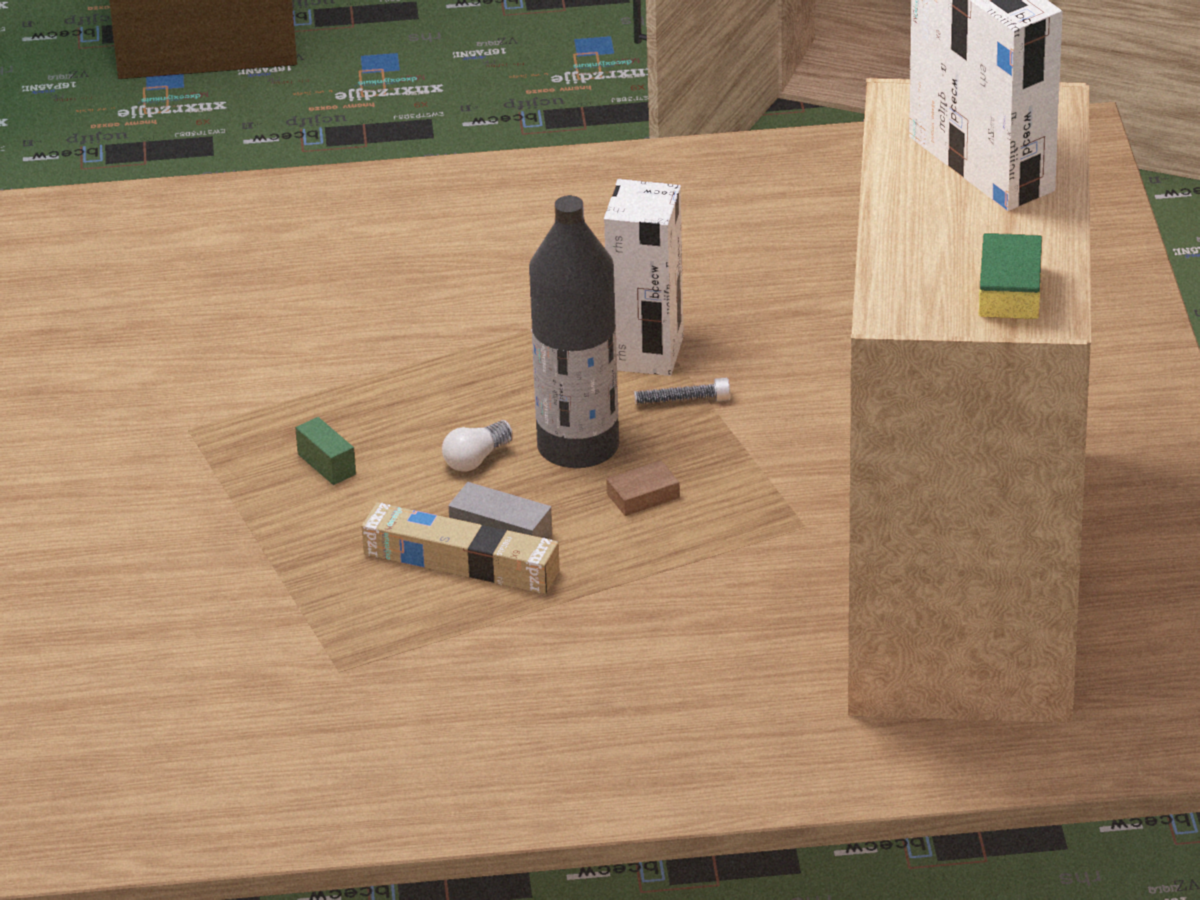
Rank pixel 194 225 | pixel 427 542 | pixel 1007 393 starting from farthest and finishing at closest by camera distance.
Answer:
pixel 194 225
pixel 427 542
pixel 1007 393

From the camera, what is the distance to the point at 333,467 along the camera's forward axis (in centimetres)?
483.9

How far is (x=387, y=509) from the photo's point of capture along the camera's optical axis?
187.27 inches

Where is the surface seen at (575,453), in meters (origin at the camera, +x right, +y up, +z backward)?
(-0.026, -0.004, -4.853)

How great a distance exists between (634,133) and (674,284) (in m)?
1.66

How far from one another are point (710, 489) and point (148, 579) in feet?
1.95

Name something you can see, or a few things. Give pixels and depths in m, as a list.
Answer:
- box (461,548): 4.707 m

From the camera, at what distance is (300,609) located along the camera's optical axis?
4.70 metres

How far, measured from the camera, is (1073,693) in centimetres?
450.9

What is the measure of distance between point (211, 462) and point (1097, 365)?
0.96 meters

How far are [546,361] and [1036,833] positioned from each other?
100.6cm

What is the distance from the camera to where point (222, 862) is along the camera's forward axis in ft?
14.45

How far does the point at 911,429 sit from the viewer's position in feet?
14.17

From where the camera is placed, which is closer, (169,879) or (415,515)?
(169,879)

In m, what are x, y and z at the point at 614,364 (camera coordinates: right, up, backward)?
(0.015, 0.089, -4.817)

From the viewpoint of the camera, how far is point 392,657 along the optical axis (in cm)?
463.4

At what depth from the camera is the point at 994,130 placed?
4376 millimetres

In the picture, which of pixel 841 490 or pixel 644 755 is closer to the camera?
pixel 644 755
